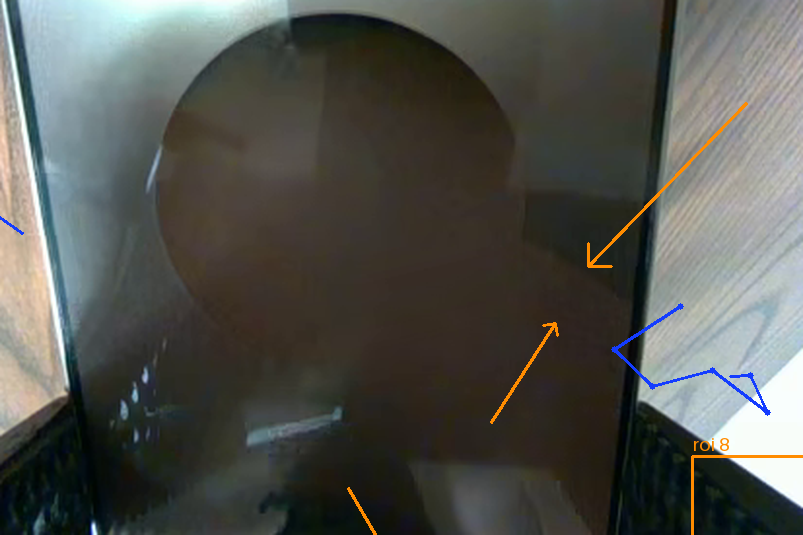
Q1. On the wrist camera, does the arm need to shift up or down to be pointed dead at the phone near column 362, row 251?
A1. Up.

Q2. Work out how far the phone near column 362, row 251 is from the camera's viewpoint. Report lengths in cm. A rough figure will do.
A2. 8 cm.

